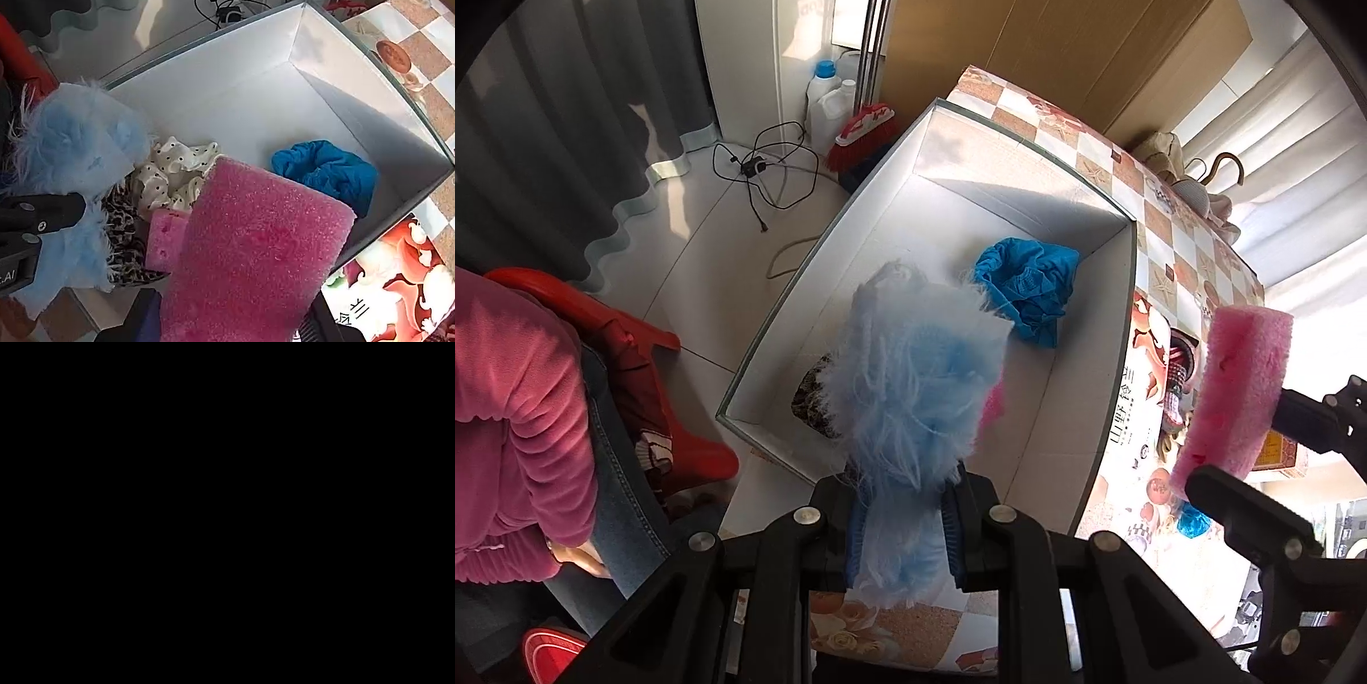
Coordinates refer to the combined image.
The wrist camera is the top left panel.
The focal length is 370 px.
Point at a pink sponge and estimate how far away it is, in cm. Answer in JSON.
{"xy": [258, 264], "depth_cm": 10.3}
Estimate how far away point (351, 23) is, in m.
0.417
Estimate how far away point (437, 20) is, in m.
0.429
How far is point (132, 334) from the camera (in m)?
0.086
